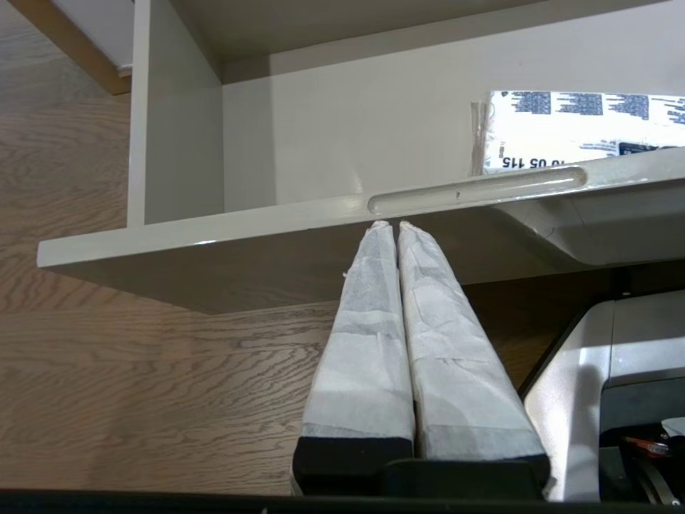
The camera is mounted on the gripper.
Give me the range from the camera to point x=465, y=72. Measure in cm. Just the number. 50.4
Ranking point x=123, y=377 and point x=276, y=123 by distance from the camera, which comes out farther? point x=123, y=377
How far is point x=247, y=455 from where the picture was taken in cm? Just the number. 85.1
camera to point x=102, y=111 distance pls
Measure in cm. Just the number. 110.8
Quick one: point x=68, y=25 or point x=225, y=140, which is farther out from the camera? point x=68, y=25
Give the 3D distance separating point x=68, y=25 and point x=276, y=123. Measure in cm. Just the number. 68.8
